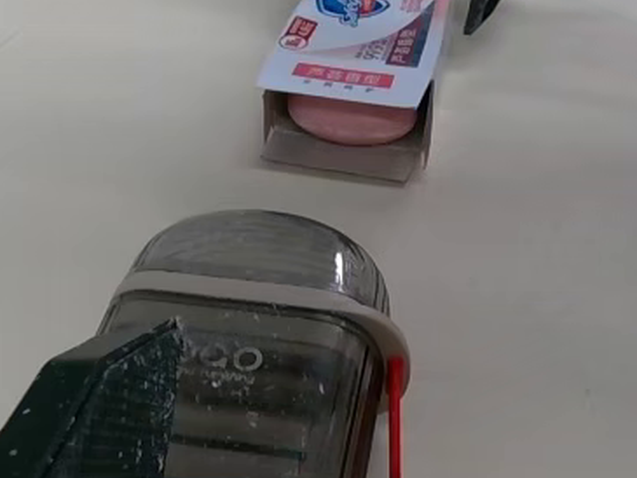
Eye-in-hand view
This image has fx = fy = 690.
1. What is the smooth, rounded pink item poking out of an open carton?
a bar of soap
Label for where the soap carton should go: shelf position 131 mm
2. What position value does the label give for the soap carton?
131 mm
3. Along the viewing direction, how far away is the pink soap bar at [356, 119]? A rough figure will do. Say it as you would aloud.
two hundred forty-six millimetres
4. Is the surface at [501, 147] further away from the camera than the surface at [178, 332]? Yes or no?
yes
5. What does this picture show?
A robot gripper's dark fingers are over a pale surface holding an opened soap carton and a see-through grey container with a light rim.
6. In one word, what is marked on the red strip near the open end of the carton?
writing
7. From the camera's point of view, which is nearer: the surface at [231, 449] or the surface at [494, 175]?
the surface at [231, 449]
